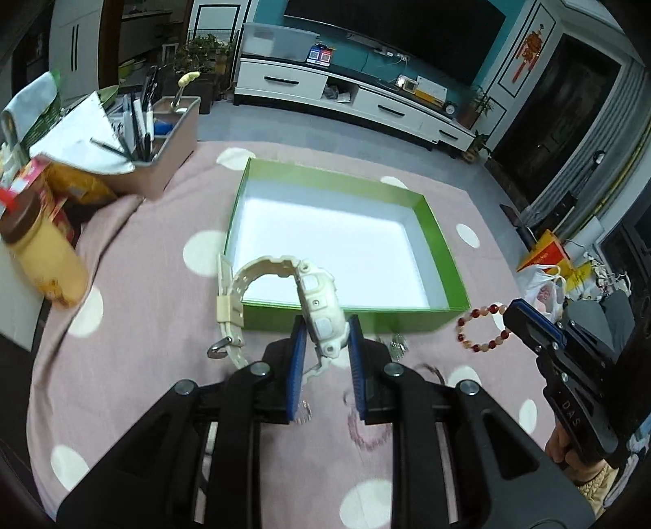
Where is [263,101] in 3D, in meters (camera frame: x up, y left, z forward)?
(1.118, 0.445, 1.493)

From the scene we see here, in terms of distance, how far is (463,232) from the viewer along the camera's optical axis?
0.493 meters

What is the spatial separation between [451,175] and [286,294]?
203.0 cm

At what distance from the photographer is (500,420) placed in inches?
1.91

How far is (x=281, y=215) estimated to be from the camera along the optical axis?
0.355m

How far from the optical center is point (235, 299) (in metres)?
0.120

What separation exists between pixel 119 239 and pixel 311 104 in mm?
1680

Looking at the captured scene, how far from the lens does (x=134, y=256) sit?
0.247m

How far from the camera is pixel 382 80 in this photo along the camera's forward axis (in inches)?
63.82

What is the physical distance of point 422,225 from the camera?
37.5 cm

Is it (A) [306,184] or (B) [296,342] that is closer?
(B) [296,342]

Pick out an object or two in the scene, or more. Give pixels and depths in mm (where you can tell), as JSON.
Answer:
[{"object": "pen organizer", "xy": [162, 150], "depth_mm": 272}, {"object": "green box", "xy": [431, 219], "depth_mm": 353}, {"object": "yellow bottle", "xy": [46, 248]}, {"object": "cream-white wristwatch", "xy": [319, 305], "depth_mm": 102}, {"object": "bracelet", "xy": [484, 327]}]

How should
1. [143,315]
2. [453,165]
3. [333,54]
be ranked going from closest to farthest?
[143,315] < [333,54] < [453,165]

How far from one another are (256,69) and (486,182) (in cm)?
231.2

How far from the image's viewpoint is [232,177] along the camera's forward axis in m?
0.375

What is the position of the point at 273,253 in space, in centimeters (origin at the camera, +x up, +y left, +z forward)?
(0.6, 6.6, 31.4)

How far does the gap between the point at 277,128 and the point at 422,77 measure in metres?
1.363

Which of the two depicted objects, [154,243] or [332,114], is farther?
[332,114]
